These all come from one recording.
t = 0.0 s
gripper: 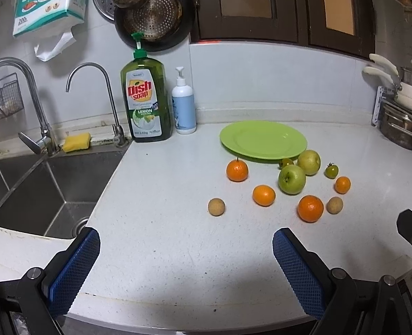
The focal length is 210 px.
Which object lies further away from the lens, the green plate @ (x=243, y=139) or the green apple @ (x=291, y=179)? green plate
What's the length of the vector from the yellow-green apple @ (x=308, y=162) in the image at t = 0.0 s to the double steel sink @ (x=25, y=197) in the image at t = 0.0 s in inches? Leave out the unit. 29.7
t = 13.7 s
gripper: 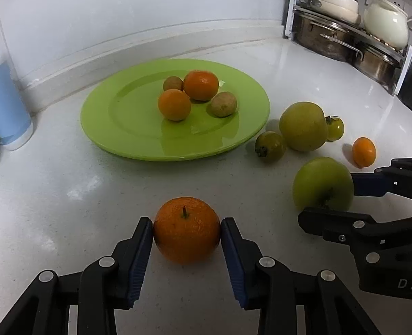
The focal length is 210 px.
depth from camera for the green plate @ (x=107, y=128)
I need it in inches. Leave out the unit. 7.5
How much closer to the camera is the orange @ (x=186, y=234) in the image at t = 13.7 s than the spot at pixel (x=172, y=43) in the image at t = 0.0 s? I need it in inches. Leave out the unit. 16.0
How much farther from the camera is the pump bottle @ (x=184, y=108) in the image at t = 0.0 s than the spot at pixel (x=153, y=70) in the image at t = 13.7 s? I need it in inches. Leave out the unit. 10.1
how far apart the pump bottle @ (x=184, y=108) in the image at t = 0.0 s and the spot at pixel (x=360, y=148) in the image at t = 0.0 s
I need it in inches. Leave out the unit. 20.7
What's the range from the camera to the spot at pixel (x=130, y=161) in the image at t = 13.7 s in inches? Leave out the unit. 7.2
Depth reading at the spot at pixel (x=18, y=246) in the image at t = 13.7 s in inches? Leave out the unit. 4.5
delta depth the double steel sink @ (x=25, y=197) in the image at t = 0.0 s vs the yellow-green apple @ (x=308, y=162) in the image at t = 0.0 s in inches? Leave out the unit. 3.2
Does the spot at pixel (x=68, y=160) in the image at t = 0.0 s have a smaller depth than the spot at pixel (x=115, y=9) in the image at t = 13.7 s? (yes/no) no
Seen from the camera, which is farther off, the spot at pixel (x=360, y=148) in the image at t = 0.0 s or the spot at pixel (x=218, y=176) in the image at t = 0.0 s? spot at pixel (x=360, y=148) in the image at t = 0.0 s
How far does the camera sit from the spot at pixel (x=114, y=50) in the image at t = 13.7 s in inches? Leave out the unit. 11.3
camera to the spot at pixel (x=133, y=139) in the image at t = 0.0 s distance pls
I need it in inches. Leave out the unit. 22.0
